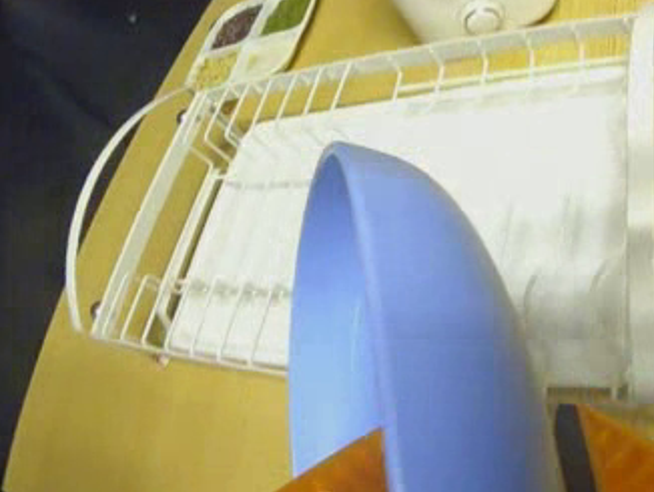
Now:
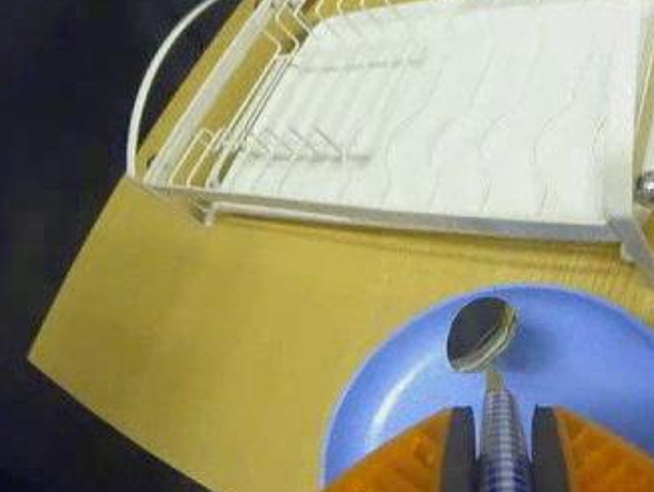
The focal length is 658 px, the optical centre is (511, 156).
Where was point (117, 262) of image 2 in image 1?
[73, 396]
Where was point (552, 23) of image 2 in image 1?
[515, 132]
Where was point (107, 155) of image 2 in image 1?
[33, 254]
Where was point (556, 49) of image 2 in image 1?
[520, 161]
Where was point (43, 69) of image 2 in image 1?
out of view
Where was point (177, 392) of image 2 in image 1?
out of view
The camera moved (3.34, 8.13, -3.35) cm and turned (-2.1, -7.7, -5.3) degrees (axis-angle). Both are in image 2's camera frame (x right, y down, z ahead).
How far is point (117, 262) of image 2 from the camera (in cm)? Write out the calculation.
Same point in image 1: (73, 396)
Lens distortion: too large to triangulate
Depth ≈ 57.5 cm
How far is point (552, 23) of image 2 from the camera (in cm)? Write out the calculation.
Same point in image 1: (515, 132)
Lens distortion: too large to triangulate
Depth ≈ 49.7 cm
